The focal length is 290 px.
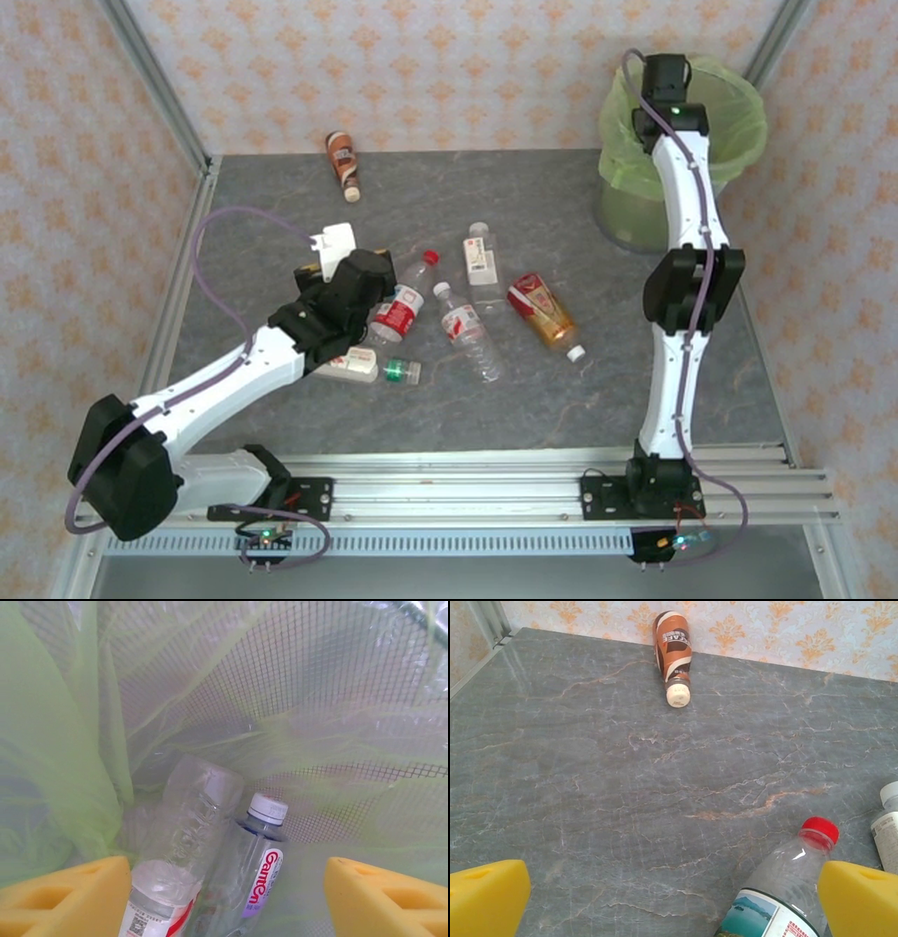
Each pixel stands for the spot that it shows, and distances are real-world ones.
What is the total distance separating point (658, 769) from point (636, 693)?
14.4 cm

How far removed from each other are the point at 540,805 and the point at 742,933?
238 millimetres

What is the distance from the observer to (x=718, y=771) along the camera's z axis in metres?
0.36

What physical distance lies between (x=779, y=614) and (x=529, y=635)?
16.66 inches

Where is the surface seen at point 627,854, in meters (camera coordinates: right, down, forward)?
(-0.046, 0.086, 0.292)

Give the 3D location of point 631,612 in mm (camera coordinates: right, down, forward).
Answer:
(-72, -263, 485)

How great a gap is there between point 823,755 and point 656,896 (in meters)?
0.27

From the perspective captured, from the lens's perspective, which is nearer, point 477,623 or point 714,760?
point 714,760

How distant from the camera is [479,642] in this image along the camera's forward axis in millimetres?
525

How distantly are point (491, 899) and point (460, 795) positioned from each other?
30.9 centimetres

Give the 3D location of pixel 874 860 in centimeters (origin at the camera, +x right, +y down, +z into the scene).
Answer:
(20.6, 9.5, 30.1)

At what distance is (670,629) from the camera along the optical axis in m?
0.43

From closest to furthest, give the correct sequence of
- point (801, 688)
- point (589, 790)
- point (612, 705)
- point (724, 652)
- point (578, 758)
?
point (589, 790)
point (578, 758)
point (612, 705)
point (801, 688)
point (724, 652)

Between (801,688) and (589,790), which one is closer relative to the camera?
(589,790)

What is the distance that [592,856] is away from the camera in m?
0.29

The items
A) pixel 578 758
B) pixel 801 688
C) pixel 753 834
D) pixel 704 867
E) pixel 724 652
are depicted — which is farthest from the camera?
pixel 724 652

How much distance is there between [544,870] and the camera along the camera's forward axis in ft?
0.91

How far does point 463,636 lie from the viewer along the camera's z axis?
1.608 feet

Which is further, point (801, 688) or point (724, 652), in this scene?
point (724, 652)

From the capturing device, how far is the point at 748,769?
0.36 meters

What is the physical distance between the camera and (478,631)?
20.43 inches

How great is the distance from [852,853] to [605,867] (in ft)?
0.83

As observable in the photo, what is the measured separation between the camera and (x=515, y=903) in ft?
0.29
